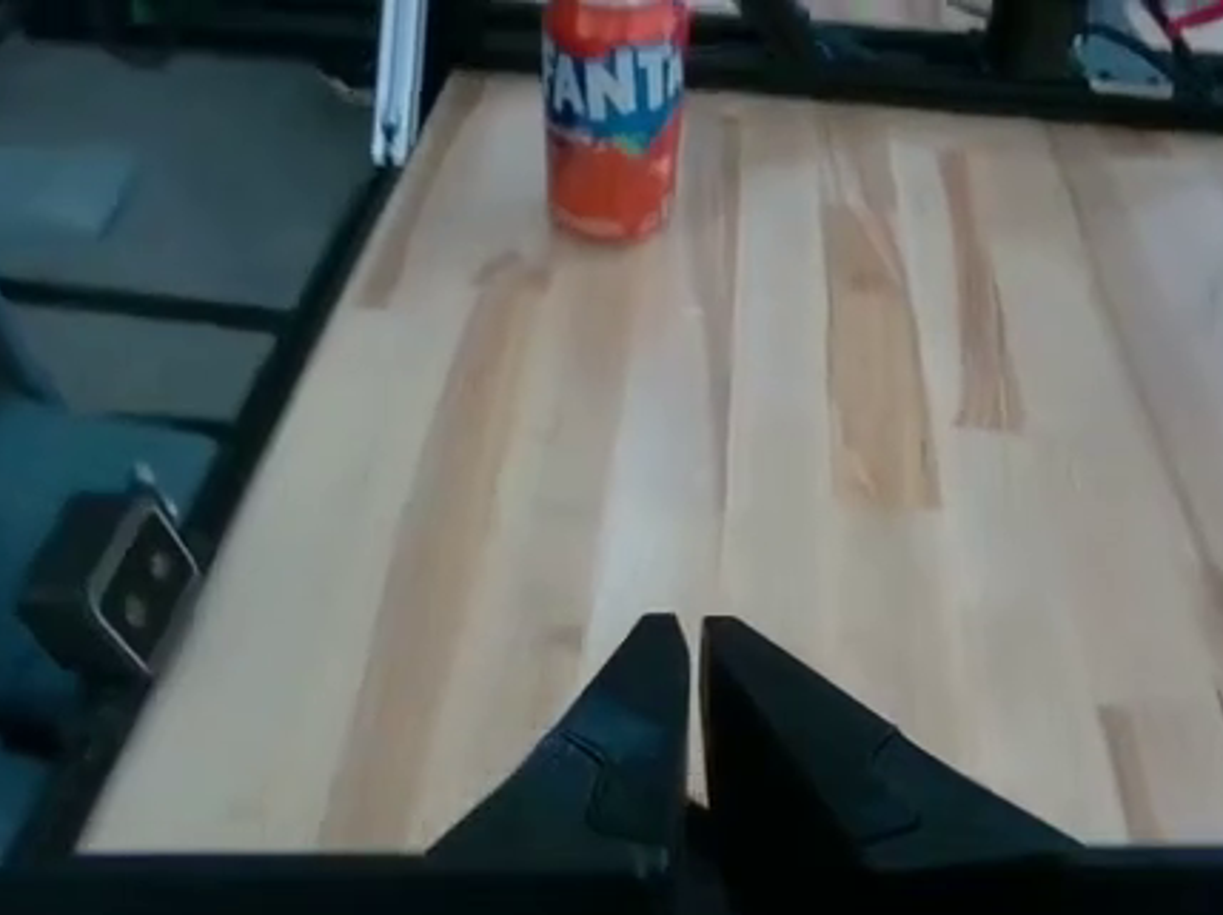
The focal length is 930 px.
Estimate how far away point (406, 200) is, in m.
0.496
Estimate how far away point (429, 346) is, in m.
0.421
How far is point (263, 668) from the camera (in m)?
0.314
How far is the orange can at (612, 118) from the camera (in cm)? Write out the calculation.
True span ≈ 6.2 cm
Edge pixels: (546, 116), (680, 122)
Apparent span = √((680 − 546)² + (122 − 116)²) = 134 px
Distance = focal length × true span ÷ apparent span = 930 × 6.2 ÷ 134 = 43.0 cm
